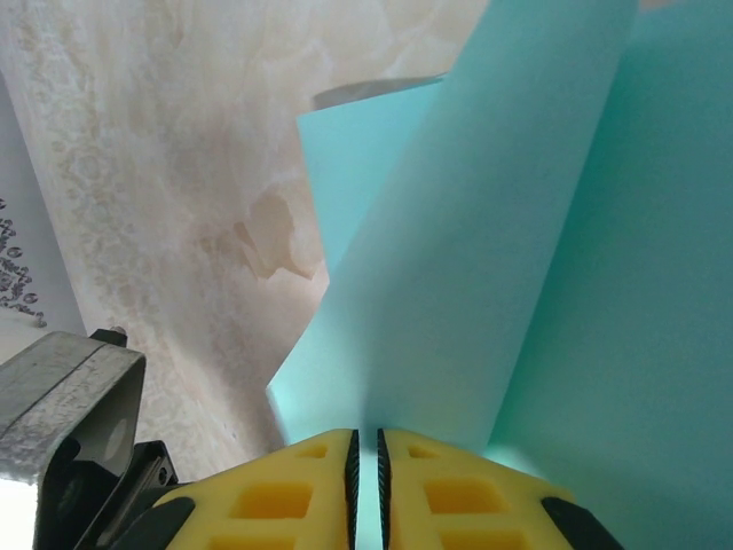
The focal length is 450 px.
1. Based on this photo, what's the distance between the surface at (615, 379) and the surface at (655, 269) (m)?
0.020 m
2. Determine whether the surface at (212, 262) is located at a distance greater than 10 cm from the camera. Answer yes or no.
yes
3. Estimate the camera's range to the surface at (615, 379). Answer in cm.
7.3 cm
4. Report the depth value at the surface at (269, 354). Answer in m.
0.169 m
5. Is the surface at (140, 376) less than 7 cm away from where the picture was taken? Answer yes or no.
no
